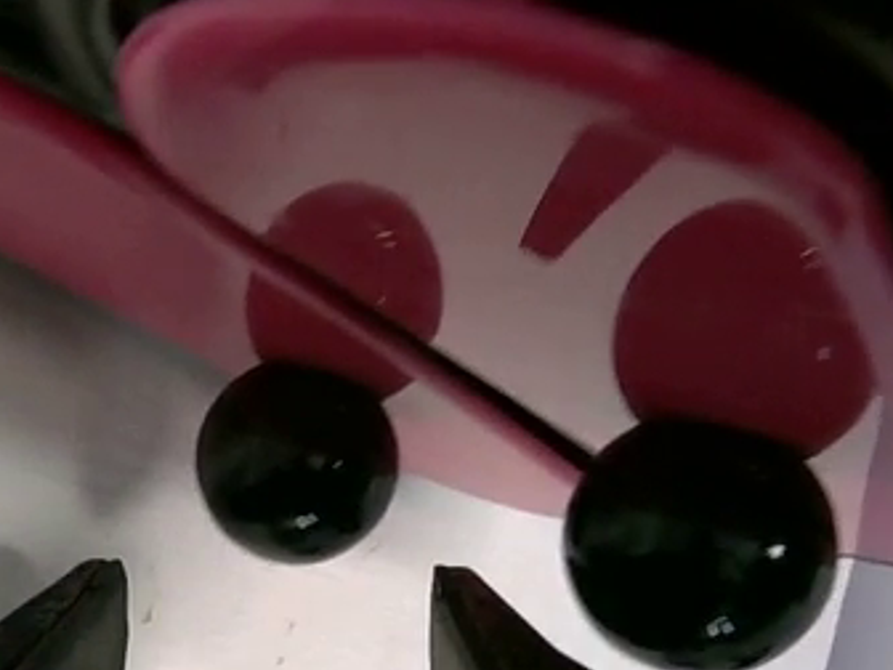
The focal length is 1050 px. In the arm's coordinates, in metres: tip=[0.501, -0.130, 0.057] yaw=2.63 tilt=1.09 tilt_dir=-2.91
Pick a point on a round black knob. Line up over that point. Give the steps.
Round black knob: pixel (298, 463)
Where the gripper would land: (274, 587)
Error right in the picture ~ 0.002 m
Error up in the picture ~ 0.018 m
Picture right, in the arm's axes = (cos(yaw), sin(yaw)) = (cos(2.63), sin(2.63)) = (-0.872, 0.490)
Picture up, in the arm's axes = (-sin(yaw), cos(yaw)) = (-0.490, -0.872)
Move = error right * picture right + error up * picture up = 0.002 * (-0.872, 0.490) + 0.018 * (-0.490, -0.872) = (-0.011, -0.015) m
New position = tip + move = (0.501, -0.130) + (-0.011, -0.015) = (0.490, -0.145) m
Length of the move = sqrt((-0.011)**2 + (-0.015)**2) = 0.019 m
Lined up before moving (within 0.02 m)? 0.019 < 0.02, so yes
